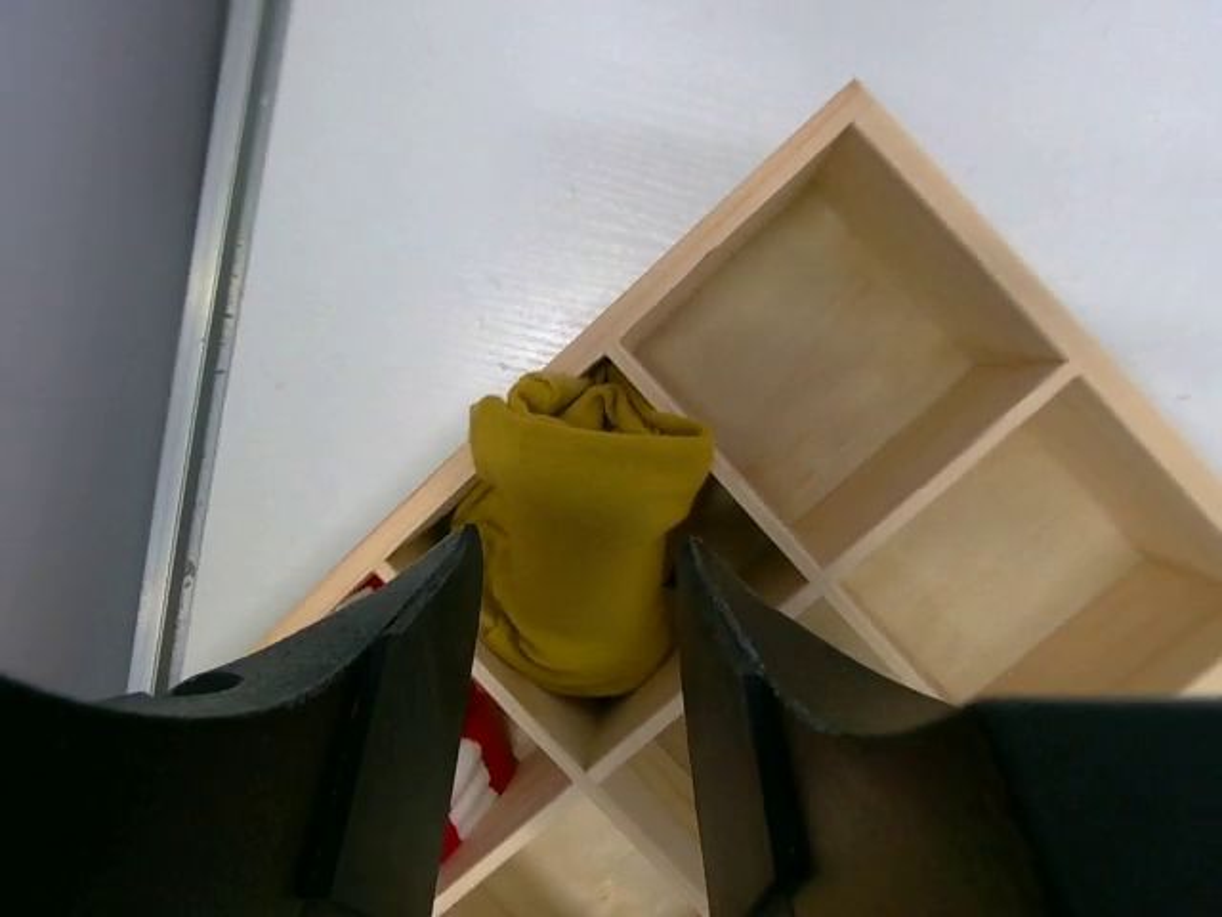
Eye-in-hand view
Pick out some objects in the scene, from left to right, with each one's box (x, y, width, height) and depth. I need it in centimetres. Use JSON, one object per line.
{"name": "wooden compartment box", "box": [269, 84, 953, 833], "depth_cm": 18.4}
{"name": "mustard yellow folded cloth", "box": [453, 367, 259, 330], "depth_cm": 16.1}

